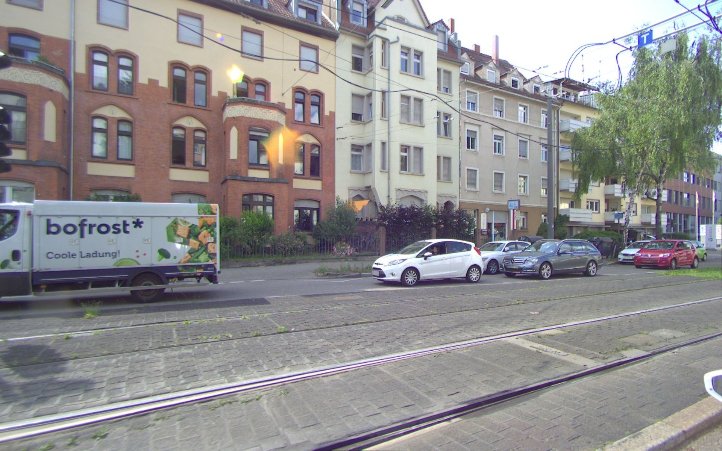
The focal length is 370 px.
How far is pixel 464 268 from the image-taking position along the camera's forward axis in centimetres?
1237

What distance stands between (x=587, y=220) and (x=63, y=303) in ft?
140

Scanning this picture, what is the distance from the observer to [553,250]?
14.0 meters

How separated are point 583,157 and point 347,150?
16.7 metres

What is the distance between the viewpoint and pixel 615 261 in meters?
19.8

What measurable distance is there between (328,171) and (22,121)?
15412mm

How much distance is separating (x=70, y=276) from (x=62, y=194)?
13.4m

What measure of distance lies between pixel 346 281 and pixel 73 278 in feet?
23.5

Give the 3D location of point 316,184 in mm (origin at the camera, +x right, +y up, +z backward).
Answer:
(-3187, 2836, -24839)

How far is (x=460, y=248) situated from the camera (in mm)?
12374

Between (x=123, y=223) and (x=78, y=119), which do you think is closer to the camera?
(x=123, y=223)

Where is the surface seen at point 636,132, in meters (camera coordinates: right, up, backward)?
(16.06, 5.44, -21.81)

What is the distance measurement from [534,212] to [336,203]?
22604 millimetres

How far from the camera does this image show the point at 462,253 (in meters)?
12.4

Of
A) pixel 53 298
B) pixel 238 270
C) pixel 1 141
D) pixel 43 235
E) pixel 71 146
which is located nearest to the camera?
pixel 1 141

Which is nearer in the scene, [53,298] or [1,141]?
[1,141]

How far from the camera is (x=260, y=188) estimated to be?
21.0 meters

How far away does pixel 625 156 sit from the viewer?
2394cm

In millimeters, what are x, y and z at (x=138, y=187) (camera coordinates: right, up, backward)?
(-12044, 2085, -19822)

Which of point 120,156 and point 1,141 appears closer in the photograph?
point 1,141

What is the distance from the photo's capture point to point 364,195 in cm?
2638

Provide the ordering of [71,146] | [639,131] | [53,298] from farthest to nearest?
[639,131], [71,146], [53,298]

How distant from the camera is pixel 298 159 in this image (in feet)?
96.3
